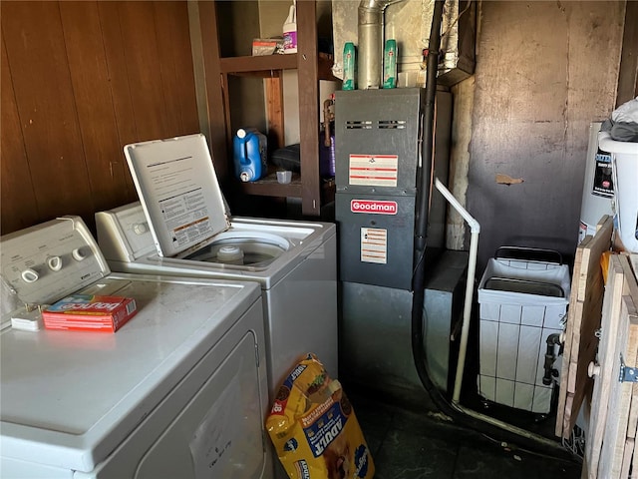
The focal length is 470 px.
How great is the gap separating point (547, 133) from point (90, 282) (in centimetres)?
222

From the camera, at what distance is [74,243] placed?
146 centimetres

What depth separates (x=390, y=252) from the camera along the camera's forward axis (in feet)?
6.73

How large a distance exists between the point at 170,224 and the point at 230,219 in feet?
1.21

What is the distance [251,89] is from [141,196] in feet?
3.77

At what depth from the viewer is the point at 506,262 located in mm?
2418

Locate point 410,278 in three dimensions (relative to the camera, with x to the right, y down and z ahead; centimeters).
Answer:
(40, 17, 205)

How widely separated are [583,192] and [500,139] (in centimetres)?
51

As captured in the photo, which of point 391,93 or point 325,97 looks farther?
point 325,97

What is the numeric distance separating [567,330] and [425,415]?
104cm

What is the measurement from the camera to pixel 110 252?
1654 mm

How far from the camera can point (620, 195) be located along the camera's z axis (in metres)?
1.20

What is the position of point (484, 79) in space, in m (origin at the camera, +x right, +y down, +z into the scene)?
(0.87, -0.83, 2.46)

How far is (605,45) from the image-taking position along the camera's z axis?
223 centimetres

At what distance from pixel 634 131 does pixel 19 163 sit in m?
1.75

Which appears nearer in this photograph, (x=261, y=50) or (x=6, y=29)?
(x=6, y=29)

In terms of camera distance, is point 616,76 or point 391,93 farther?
point 616,76

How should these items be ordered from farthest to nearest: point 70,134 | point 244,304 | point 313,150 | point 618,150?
point 313,150 → point 70,134 → point 244,304 → point 618,150

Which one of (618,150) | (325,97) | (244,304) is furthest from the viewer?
(325,97)

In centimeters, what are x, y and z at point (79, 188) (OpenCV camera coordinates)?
(-88, -19, 172)

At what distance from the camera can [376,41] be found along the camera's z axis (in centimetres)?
190

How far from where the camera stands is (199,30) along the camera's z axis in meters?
2.24

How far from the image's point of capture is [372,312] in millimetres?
2221
